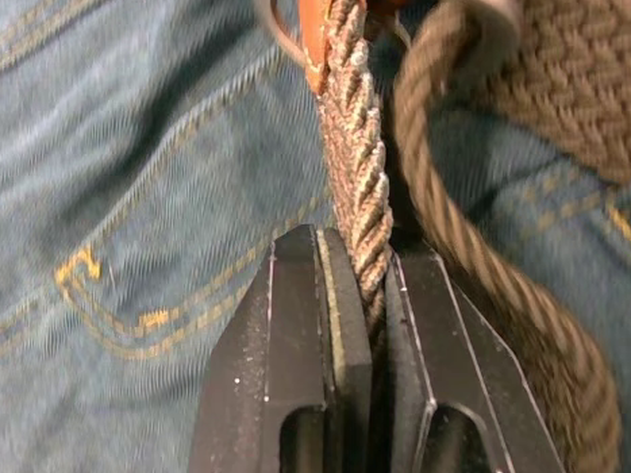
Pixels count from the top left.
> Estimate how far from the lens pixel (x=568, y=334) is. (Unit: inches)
3.3 in
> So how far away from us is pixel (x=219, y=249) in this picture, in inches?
4.8 in
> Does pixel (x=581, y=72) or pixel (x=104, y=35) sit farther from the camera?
pixel (x=104, y=35)
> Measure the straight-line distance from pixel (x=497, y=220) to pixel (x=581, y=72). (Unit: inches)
1.1 in
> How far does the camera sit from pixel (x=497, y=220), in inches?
3.9 in
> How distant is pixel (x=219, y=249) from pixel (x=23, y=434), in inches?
3.2 in
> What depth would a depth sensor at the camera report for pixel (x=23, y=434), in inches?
5.8 in
